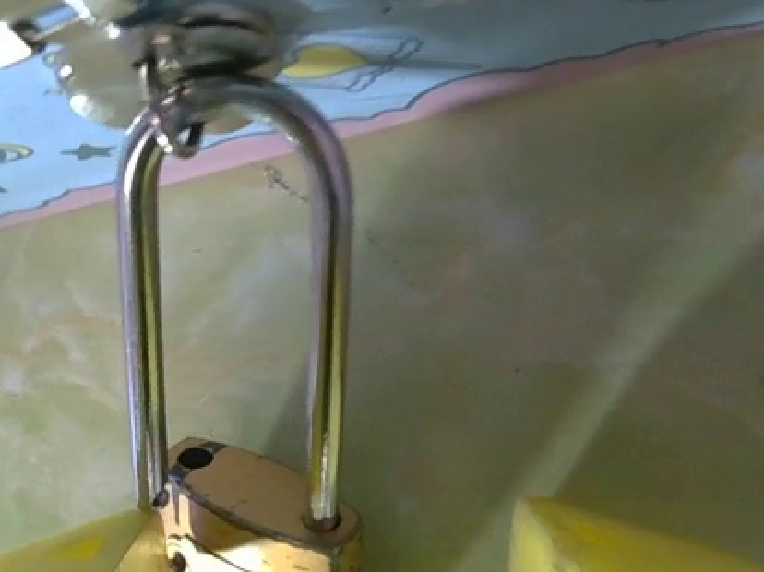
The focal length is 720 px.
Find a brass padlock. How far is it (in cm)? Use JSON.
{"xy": [264, 539], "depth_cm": 9.3}
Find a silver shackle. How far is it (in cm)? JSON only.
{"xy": [259, 100], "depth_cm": 6.9}
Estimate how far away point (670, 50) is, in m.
0.089
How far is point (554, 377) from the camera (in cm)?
9.4
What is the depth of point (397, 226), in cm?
10.4
